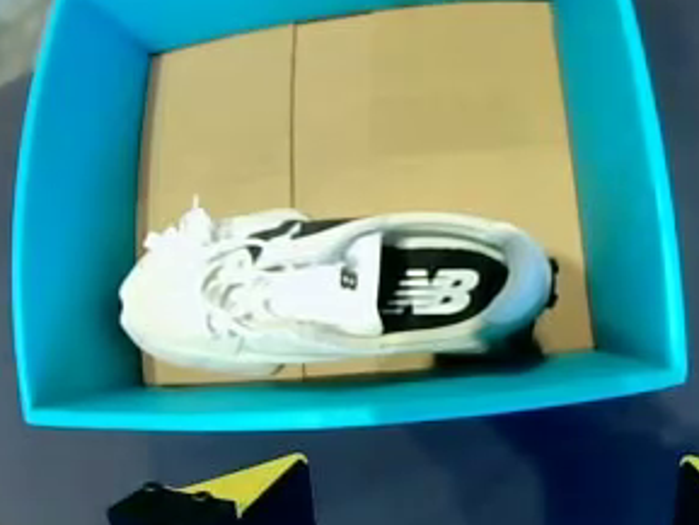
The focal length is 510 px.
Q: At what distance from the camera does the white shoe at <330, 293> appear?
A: Approx. 26.5 cm
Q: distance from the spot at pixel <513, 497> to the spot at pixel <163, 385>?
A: Approx. 28.4 cm
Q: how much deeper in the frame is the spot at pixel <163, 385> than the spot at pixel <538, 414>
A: Approx. 5.5 cm
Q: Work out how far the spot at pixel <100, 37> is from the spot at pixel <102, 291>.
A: Approx. 19.5 cm
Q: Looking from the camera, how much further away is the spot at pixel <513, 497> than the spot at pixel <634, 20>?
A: Approx. 11.5 cm
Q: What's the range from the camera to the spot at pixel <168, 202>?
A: Approx. 40.5 cm
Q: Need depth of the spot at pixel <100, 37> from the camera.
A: Approx. 34.7 cm
